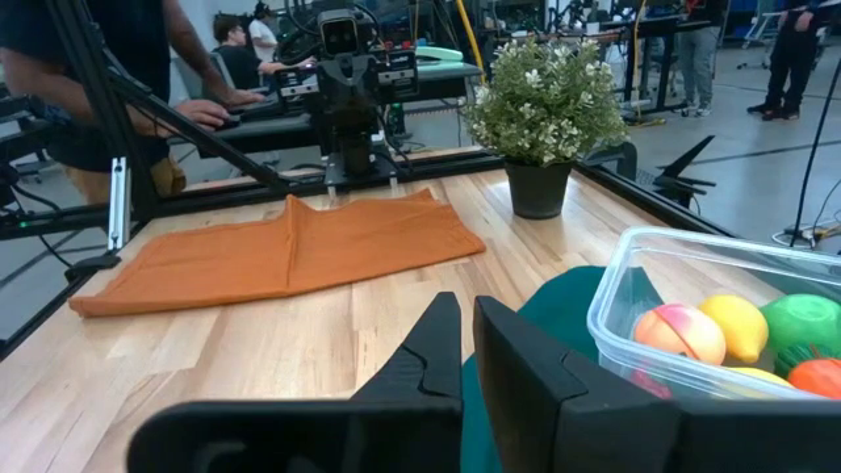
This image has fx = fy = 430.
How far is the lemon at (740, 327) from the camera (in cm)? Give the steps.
True span ≈ 4.8 cm
Endpoints: (720, 294), (759, 356)
Apparent span = √((759 - 720)² + (356 - 294)²) = 73 px
Distance from the camera = focal length × true span / apparent span = 430 × 4.8 / 73 = 28.3 cm
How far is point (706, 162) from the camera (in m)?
2.708
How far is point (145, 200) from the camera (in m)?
0.708
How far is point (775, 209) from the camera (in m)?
2.062
